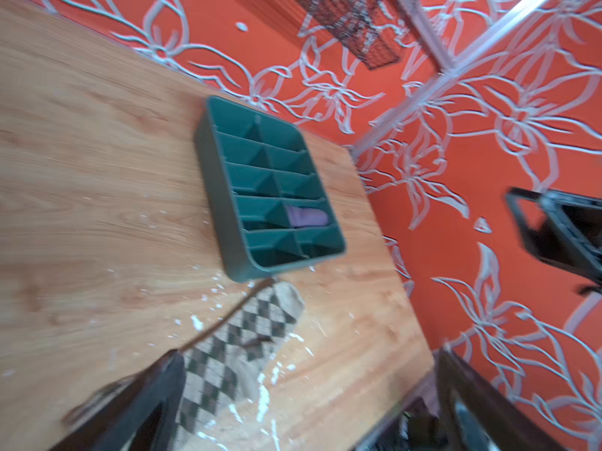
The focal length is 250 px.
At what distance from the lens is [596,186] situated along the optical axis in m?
0.544

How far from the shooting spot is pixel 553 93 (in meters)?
0.595

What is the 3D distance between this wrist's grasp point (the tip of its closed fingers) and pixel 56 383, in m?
0.289

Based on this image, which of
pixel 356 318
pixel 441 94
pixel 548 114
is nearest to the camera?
pixel 356 318

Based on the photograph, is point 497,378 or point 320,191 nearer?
point 320,191

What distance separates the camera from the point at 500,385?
25.81 inches

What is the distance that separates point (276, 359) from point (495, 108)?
31.78 inches

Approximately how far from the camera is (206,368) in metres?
0.322

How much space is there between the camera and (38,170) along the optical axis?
0.302 metres

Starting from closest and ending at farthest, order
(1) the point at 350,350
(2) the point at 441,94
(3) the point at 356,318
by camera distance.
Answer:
(1) the point at 350,350 < (3) the point at 356,318 < (2) the point at 441,94

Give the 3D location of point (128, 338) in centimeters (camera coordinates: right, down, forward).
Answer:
(-19.5, 11.9, 29.3)

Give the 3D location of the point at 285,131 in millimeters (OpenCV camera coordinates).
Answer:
(-36, -202, 575)

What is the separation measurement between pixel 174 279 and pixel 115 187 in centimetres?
14.4

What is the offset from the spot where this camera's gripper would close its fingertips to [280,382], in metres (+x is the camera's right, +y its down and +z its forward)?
(-0.032, 0.173, 0.292)

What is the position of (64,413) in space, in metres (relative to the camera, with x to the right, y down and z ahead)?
(-0.217, 0.161, 0.241)

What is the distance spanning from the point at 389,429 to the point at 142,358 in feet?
1.502

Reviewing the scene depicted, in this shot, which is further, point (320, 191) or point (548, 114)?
point (548, 114)

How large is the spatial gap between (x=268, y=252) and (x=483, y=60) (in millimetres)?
793

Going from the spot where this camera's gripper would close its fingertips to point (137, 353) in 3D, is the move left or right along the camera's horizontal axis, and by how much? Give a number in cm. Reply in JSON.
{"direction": "left", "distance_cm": 18.5}

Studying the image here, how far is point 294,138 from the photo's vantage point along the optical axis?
59.0 cm

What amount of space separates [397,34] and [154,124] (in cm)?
60.7

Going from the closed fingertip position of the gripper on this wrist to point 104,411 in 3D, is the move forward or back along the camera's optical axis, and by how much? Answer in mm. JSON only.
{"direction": "back", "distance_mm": 23}

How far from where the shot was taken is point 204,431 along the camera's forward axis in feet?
0.997

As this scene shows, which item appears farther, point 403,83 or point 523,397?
point 403,83

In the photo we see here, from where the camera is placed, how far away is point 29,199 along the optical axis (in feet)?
0.942

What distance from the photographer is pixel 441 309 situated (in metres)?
0.761

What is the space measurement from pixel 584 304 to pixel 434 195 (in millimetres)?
403
